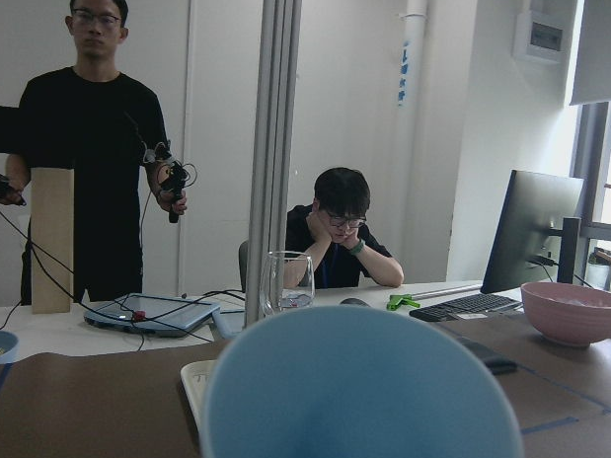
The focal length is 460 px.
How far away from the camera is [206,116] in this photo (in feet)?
8.518

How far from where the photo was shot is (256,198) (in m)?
0.798

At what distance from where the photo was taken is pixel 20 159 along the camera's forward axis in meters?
1.250

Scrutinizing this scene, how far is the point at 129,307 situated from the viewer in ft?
4.019

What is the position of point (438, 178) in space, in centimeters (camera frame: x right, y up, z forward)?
(76.5, 29.2, 264.2)

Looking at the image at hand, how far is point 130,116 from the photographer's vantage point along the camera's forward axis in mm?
1602

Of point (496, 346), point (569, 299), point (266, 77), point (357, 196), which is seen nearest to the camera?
point (266, 77)

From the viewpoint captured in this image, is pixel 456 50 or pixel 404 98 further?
pixel 404 98

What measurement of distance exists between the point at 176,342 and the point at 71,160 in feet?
1.874

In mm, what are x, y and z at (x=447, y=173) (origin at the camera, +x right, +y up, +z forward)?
(799, 314, 2586)

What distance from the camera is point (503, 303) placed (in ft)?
4.966

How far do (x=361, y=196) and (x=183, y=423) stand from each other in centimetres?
101.3

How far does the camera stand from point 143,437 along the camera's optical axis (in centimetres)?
52.4

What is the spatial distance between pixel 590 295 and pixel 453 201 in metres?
1.581

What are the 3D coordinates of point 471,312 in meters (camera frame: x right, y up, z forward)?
(0.500, -0.252, 1.385)

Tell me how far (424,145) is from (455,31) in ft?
2.122

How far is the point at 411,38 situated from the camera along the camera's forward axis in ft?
9.111

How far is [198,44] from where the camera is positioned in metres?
2.529

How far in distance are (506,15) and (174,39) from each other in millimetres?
1837

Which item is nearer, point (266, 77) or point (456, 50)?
point (266, 77)

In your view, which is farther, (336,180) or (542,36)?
(542,36)

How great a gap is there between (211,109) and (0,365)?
2115mm

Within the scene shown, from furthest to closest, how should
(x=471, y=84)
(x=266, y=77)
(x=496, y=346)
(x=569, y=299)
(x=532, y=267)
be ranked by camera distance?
(x=471, y=84), (x=532, y=267), (x=569, y=299), (x=496, y=346), (x=266, y=77)
